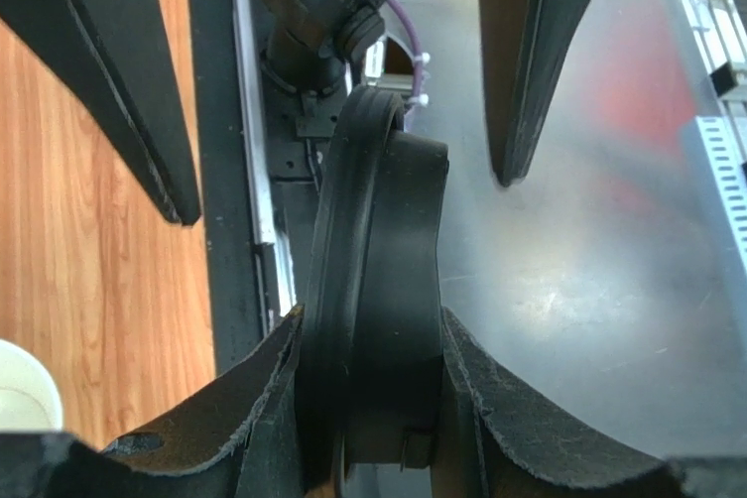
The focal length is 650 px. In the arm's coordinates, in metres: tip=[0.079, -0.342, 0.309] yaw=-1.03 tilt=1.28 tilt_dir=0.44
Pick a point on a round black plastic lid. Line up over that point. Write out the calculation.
Round black plastic lid: at (375, 235)
Going straight down, the gripper lands at: (372, 323)
Error right in the picture: about -0.012 m
Error up in the picture: about 0.005 m
Picture right, in the arm's axes = (cos(yaw), sin(yaw)) = (cos(-1.03), sin(-1.03)) = (0.515, -0.857)
Picture up, in the arm's axes = (-sin(yaw), cos(yaw)) = (0.857, 0.515)
Move = error right * picture right + error up * picture up = -0.012 * (0.515, -0.857) + 0.005 * (0.857, 0.515) = (-0.002, 0.013) m
Target = tip + move = (0.079, -0.342) + (-0.002, 0.013) = (0.077, -0.329) m
Length of the move = sqrt((-0.002)^2 + 0.013^2) = 0.013 m
Already lined up (within 0.02 m)? 0.013 < 0.02, so yes
